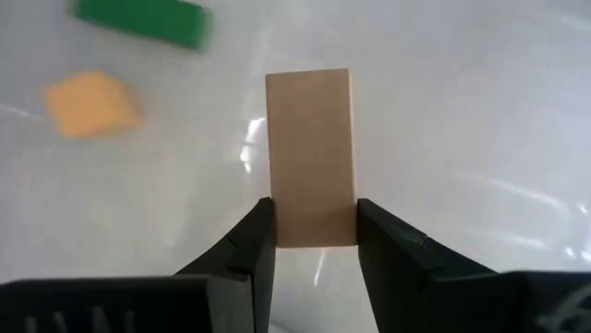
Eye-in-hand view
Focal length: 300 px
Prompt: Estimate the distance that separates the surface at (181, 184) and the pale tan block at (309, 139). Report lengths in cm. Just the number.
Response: 12.5

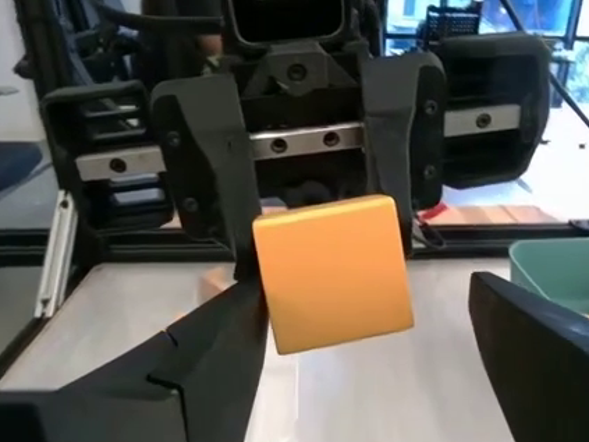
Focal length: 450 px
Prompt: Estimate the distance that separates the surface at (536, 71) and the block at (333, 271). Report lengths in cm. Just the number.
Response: 12.7

